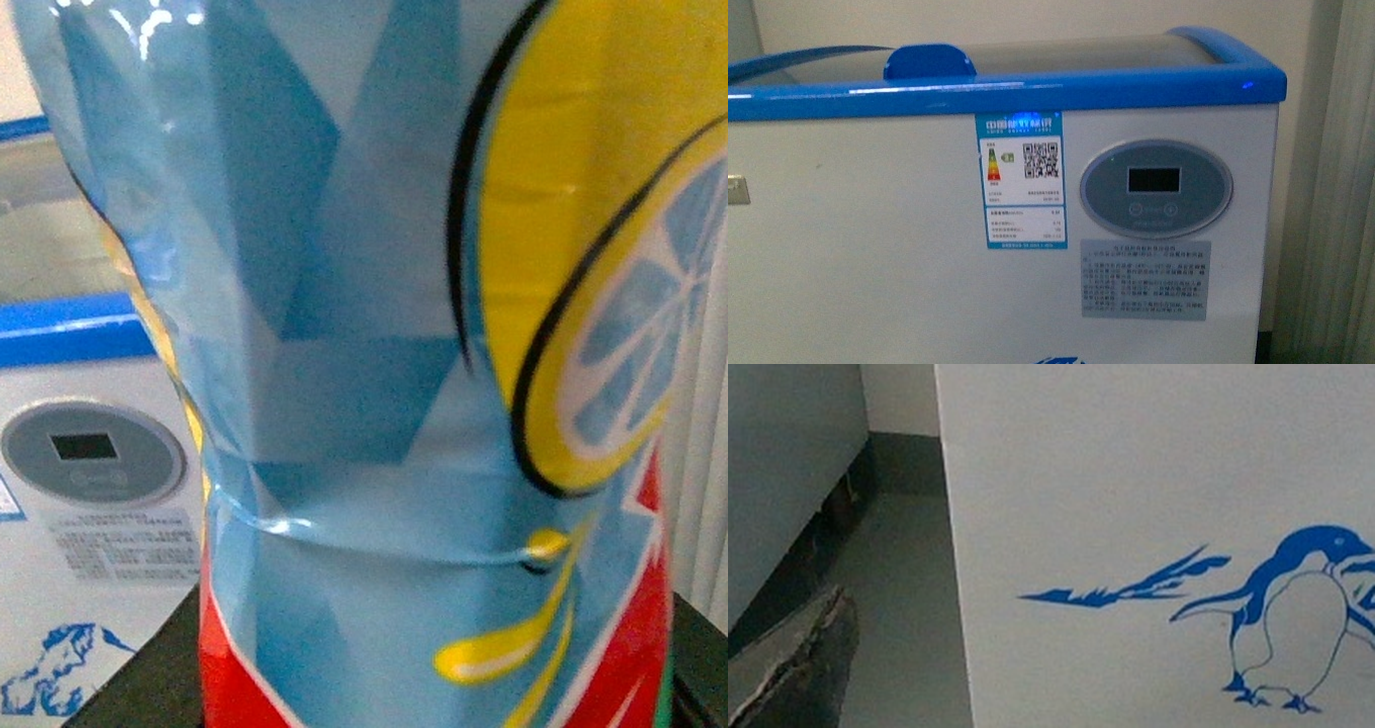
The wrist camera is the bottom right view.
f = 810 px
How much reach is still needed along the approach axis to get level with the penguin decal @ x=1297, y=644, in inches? 9.3 inches
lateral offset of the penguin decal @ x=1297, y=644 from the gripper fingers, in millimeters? right by 92 millimeters
